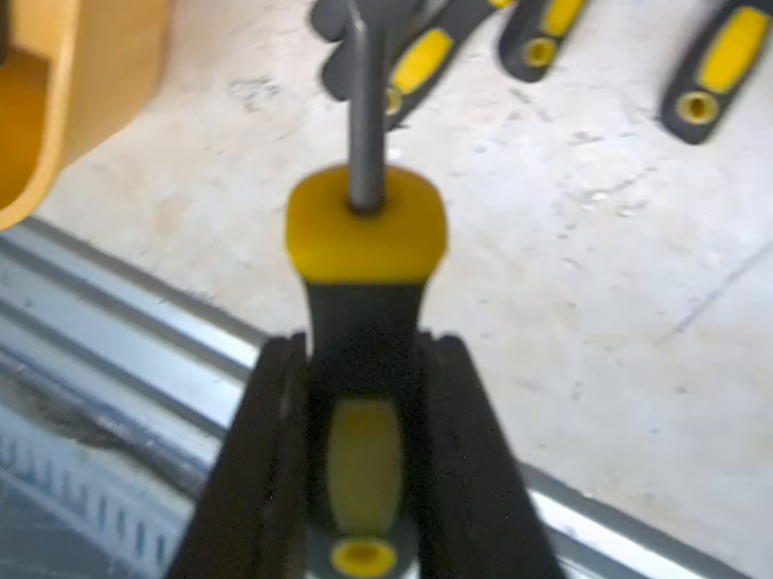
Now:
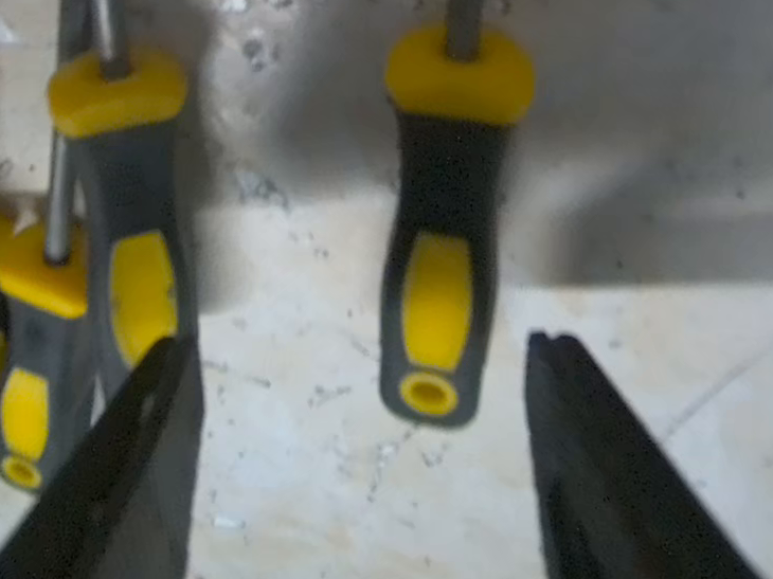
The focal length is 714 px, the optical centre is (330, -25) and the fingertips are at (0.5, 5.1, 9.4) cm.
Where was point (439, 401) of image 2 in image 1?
[702, 115]
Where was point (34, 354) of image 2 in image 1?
[457, 22]
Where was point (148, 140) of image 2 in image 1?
out of view
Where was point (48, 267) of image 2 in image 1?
out of view
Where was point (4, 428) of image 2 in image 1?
[395, 69]
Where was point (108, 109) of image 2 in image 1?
out of view
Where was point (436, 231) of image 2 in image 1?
[754, 6]
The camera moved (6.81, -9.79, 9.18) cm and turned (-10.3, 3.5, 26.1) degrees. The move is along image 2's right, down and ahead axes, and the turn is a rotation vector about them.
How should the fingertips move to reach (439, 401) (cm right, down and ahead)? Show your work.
In image 1: (702, 115)
Lens distortion: small
Corrected for the turn = (702, 115) rotated by (10.3, -3.5, -26.1) degrees = (644, -175)
Parallax in y = -175 - 401 = -576 px
Pixels from centre = -175 - (-25) = -150 px
Depth = (focal length × move down - pixels from centre × move ahead) / parallax = (714 × (-9.79) - (-150) × 9.18) / (-576) = (-6990.06 - (-1377)) / (-576) = -5613.06 / (-576) = 9.7 cm
Right of the camera ≈ 1.5 cm
Down from the camera ≈ 5.4 cm
From the fingertips = (right, down, depth) - fingertips = (1.5, 5.4, 9.7) - (0.5, 5.1, 9.4) = (1.0, 0.3, 0.3) cm
Is that point where the fingertips would close? yes
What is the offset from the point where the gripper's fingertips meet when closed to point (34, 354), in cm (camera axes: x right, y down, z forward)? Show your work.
In image 1: (457, 22)
Lens distortion: small
Corrected for the turn = (457, 22) rotated by (10.3, -3.5, -26.1) degrees = (394, -153)
Parallax in y = -153 - 354 = -507 px
Pixels from centre = -153 - (-25) = -128 px
Depth = (focal length × move down - pixels from centre × move ahead) / parallax = (714 × (-9.79) - (-128) × 9.18) / (-507) = (-6990.06 - (-1175.04)) / (-507) = -5815.02 / (-507) = 11.5 cm
Right of the camera ≈ -4.8 cm
Down from the camera ≈ 5.7 cm
From the fingertips = (right, down, depth) - fingertips = (-4.8, 5.7, 11.5) - (0.5, 5.1, 9.4) = (-5.3, 0.6, 2.1) cm
Is that point where the fingertips would close? no
